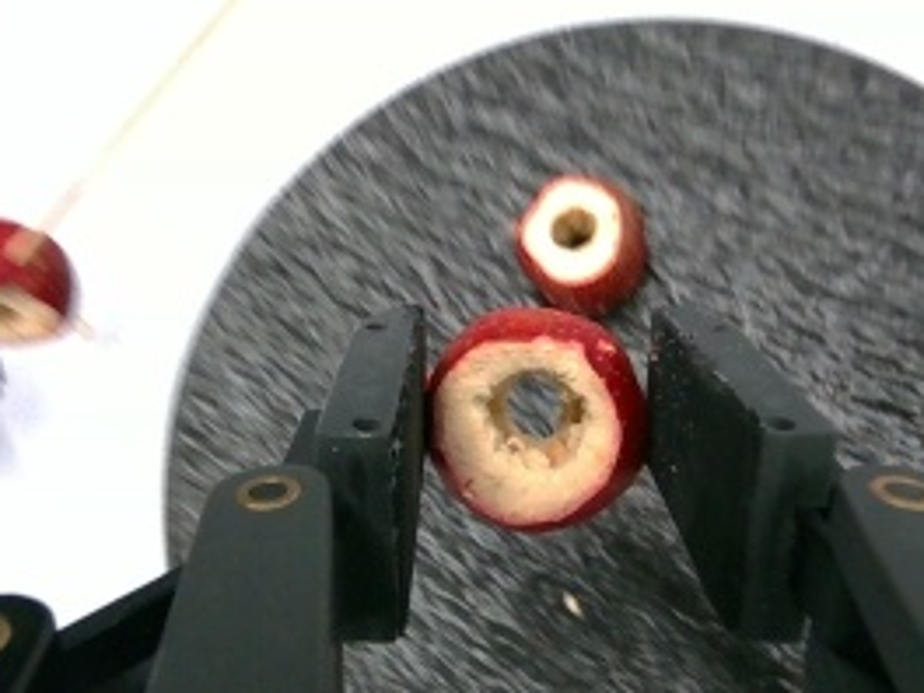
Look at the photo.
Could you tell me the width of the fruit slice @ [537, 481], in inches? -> Somewhere near 0.9 inches.
